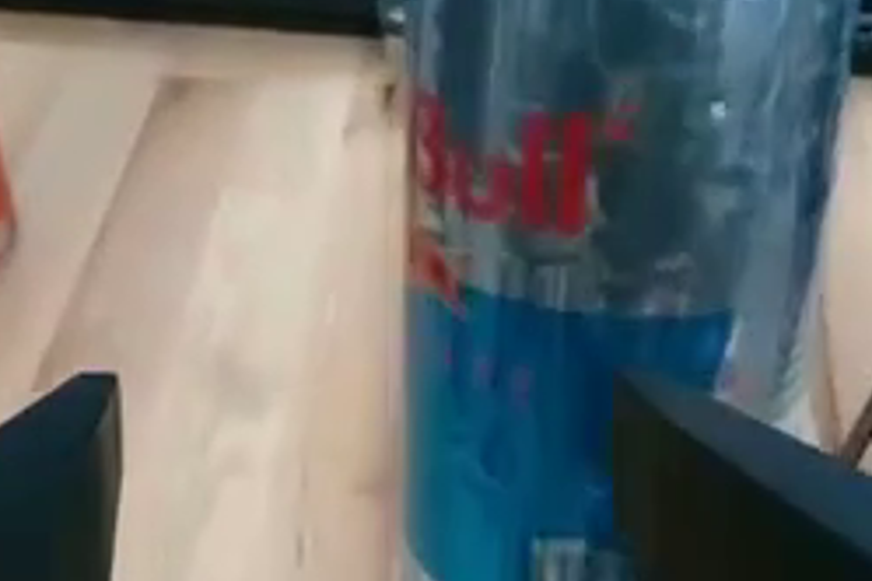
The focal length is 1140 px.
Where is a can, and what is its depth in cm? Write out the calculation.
Location: (628, 180)
Edges: (408, 137), (829, 181)
Span in pixels = √((829 − 408)² + (181 − 137)²) = 423 px
Actual span ≈ 4.9 cm
Depth = focal length × actual span / span in pixels = 1140 × 4.9 / 423 = 13.2 cm
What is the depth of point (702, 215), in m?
0.124
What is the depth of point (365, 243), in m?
0.467
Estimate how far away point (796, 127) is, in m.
0.124
